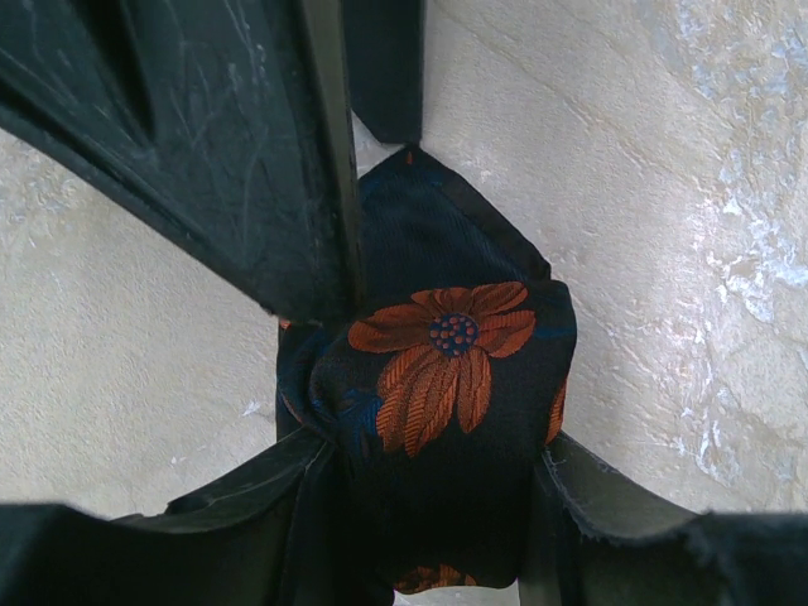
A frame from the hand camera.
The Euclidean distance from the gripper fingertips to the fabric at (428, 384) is 5.2 cm.
